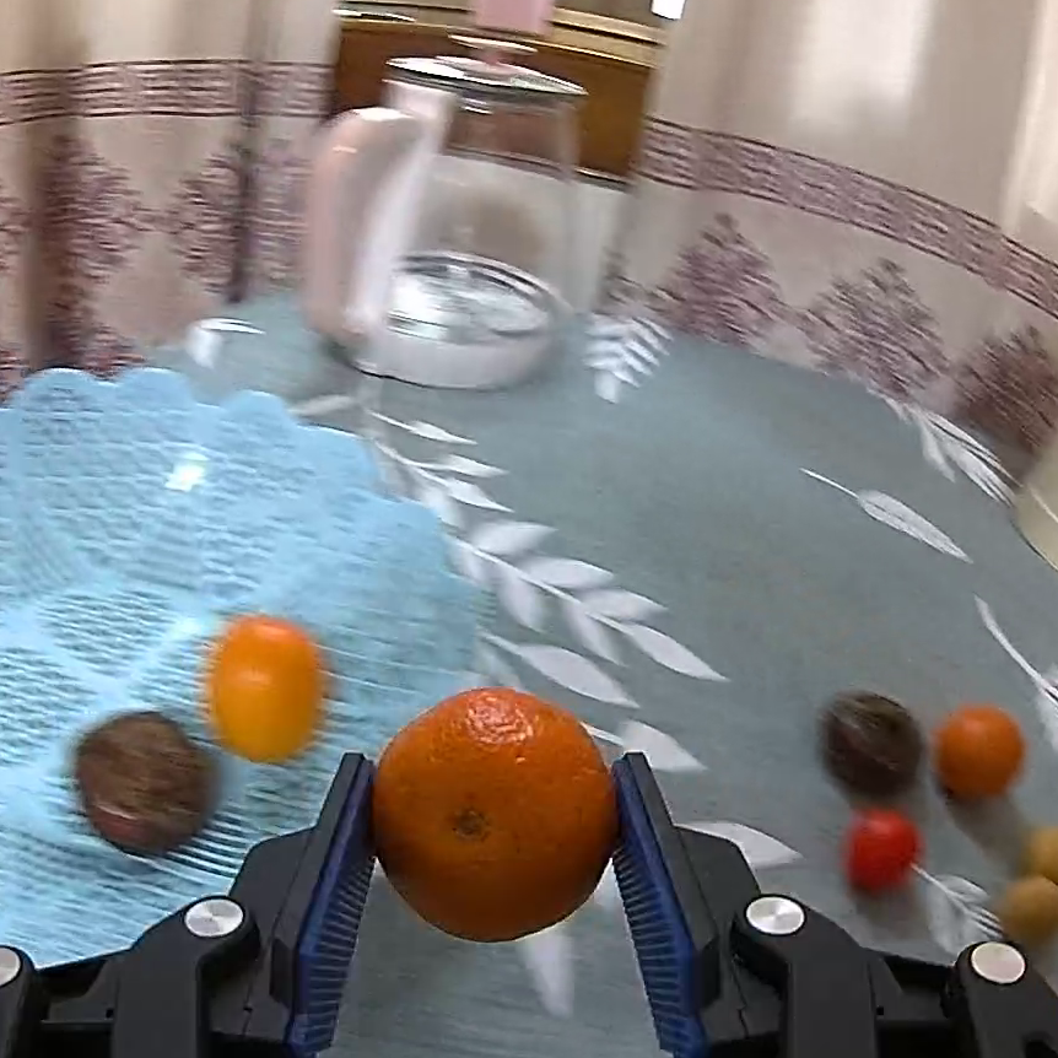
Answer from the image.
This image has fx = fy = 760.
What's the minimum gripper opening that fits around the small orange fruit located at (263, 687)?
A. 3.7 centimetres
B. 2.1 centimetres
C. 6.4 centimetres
A
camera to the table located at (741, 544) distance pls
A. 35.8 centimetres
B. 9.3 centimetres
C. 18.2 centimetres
A
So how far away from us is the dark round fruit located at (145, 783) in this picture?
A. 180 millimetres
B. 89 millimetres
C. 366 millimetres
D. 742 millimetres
A
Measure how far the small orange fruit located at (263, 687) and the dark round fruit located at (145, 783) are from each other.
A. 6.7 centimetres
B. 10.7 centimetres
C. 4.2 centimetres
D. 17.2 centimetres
C
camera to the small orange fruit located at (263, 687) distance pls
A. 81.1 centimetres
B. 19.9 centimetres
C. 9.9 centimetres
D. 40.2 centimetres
B
